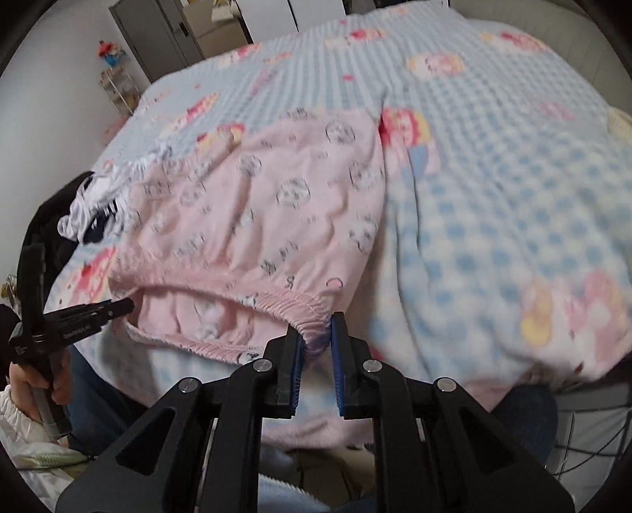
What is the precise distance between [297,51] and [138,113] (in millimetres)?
915

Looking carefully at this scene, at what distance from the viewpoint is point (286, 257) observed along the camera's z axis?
204mm

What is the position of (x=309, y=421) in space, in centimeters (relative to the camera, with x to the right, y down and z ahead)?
(-0.4, 12.3, 15.2)

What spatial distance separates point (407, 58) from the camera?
396 mm

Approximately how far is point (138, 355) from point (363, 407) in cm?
27.9

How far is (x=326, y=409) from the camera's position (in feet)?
0.50

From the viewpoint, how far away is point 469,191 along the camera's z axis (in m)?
0.20

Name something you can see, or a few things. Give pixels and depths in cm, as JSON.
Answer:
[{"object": "checked blanket", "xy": [493, 177], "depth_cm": 20.8}]

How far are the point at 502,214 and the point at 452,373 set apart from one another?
0.471 feet

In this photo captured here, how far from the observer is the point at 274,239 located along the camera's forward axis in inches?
8.65

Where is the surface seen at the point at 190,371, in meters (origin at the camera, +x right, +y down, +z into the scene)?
(-0.117, 0.107, 0.188)

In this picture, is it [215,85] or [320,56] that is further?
[215,85]

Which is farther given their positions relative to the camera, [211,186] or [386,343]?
[211,186]

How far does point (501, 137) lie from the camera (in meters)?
0.22

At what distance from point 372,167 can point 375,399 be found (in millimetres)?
228

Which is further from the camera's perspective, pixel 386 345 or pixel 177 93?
pixel 177 93

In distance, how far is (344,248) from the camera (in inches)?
7.23

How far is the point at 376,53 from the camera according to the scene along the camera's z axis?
44.4 centimetres
